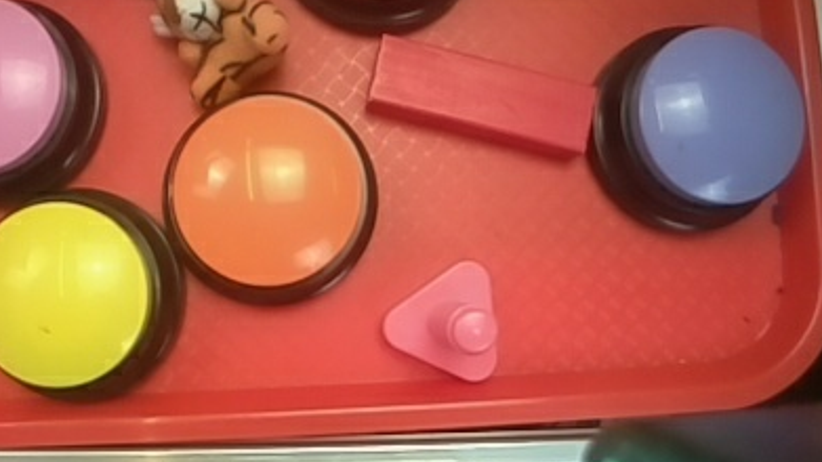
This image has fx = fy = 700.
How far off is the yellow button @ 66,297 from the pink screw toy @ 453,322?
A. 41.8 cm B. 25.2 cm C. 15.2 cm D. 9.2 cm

C. 15.2 cm

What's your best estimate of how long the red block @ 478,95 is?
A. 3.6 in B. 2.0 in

A. 3.6 in

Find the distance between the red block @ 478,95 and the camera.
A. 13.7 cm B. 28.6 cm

B. 28.6 cm

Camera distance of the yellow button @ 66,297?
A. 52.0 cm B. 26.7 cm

B. 26.7 cm

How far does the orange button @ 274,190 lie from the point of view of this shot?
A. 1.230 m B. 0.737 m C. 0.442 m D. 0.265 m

D. 0.265 m

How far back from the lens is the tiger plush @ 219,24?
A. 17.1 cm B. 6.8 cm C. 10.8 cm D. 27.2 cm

D. 27.2 cm

